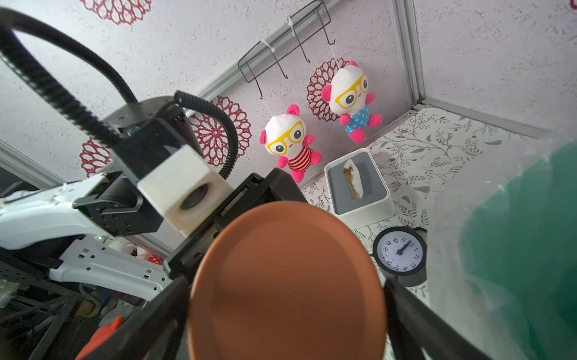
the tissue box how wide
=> 12.5 centimeters
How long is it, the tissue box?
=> 19.0 centimeters
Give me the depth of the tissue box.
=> 43.1 centimeters
